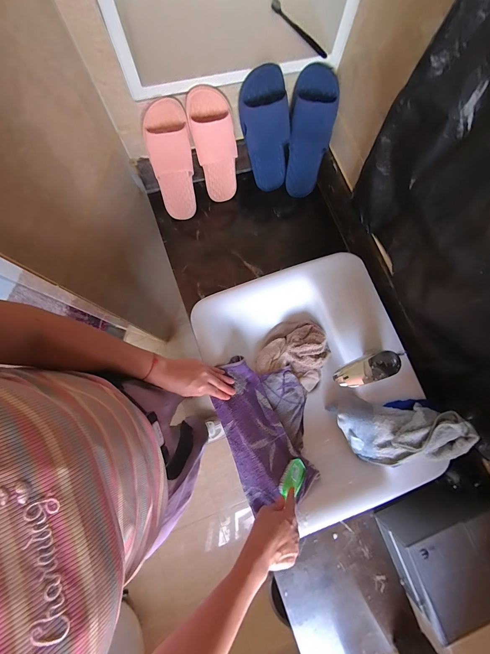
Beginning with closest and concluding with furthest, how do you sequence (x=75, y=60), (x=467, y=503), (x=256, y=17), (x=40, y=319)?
(x=40, y=319) < (x=75, y=60) < (x=467, y=503) < (x=256, y=17)

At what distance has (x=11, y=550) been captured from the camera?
14.9 cm

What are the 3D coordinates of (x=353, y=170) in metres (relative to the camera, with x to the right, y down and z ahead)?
(0.259, -0.373, 0.651)

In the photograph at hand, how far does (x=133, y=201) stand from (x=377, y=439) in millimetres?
844

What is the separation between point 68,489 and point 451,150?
0.58 meters

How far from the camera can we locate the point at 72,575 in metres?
0.17

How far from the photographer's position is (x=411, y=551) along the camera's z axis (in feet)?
1.69

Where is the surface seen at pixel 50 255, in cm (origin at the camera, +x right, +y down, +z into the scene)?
(-35.1, -12.9, 49.2)

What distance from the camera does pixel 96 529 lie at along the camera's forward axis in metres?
0.18

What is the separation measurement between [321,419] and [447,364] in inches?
11.97

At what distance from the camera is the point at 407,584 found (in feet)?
1.85

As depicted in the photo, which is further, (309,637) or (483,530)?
(309,637)

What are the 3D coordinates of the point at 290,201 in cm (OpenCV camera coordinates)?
(13.6, -37.7, 81.7)

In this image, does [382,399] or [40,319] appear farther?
[382,399]

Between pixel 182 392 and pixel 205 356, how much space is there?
0.10 metres

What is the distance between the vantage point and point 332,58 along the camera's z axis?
56.3cm

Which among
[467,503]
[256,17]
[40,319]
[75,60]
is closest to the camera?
[40,319]

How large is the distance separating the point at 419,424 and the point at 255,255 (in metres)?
0.58

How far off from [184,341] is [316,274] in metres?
0.85

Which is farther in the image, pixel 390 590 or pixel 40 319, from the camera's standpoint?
pixel 390 590

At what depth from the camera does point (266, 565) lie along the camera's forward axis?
0.41 m

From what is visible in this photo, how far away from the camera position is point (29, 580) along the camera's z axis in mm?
150

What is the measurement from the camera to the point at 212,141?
615mm
